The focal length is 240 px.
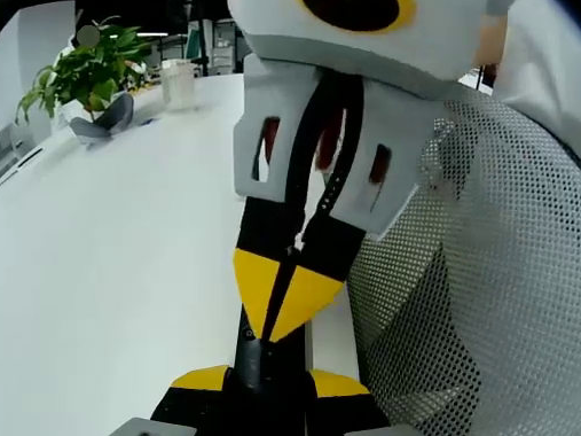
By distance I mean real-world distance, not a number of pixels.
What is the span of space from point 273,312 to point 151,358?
0.087m

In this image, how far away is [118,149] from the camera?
0.365m

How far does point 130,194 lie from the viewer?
0.246 m

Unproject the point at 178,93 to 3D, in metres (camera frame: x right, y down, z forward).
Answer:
(-0.255, -0.304, 0.475)

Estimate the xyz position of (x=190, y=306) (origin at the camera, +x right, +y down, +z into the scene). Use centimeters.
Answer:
(-6.7, 5.9, 14.5)

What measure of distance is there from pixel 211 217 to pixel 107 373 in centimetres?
16.1

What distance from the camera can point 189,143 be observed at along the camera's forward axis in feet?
1.180

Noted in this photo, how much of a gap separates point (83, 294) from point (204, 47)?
1865 millimetres

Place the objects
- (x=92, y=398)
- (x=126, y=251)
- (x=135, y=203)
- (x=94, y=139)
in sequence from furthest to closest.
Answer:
(x=94, y=139) → (x=135, y=203) → (x=126, y=251) → (x=92, y=398)

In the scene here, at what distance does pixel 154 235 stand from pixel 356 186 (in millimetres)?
185

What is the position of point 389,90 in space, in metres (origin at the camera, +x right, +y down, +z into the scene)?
(0.038, -0.050, 0.078)

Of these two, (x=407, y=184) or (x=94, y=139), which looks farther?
(x=94, y=139)

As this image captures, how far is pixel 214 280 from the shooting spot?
0.538 feet

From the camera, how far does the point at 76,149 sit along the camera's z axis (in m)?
0.410

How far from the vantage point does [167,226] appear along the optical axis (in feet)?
0.674

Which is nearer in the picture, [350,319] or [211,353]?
[211,353]

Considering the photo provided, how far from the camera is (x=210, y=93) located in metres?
0.731

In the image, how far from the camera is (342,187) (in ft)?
0.295

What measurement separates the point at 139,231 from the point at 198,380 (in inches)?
6.81

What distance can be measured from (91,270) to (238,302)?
0.143m

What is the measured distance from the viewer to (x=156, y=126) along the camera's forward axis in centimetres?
45.2

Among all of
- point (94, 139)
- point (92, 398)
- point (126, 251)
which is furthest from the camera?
point (94, 139)

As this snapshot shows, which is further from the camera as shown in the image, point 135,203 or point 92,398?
point 135,203
